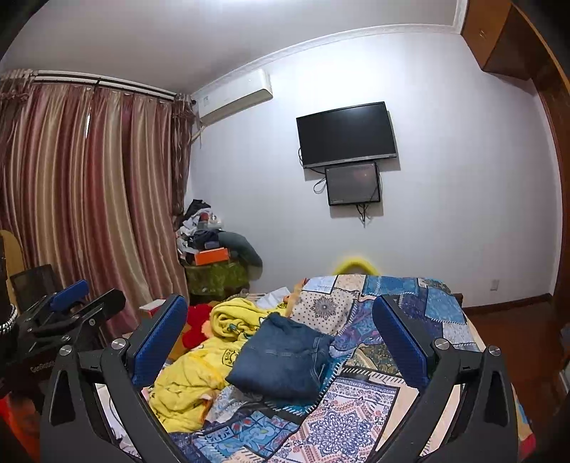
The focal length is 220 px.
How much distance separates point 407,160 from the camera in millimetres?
1340

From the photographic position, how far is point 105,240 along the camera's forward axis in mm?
1342

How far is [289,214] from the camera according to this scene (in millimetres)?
1848

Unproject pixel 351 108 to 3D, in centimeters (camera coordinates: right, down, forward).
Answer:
(55.4, -95.8, 138.8)

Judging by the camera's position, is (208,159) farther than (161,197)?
Yes

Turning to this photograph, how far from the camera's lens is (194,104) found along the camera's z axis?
2.12 m

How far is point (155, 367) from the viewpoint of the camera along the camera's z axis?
0.08 meters

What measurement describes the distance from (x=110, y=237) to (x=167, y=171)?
3.016ft

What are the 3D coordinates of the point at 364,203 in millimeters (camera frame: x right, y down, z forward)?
(646, -242, 1543)

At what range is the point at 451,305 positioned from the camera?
679 mm

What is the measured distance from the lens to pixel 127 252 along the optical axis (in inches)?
59.61

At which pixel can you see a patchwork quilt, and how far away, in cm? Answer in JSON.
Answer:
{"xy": [356, 413], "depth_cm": 32.4}

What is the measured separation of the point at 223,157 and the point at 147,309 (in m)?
1.59

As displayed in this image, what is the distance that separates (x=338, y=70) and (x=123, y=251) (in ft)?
7.65

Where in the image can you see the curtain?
[89, 199]

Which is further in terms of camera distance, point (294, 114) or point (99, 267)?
point (294, 114)

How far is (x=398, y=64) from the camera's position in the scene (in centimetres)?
117.1

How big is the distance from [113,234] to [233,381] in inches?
62.82

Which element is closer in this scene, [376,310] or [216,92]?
[376,310]
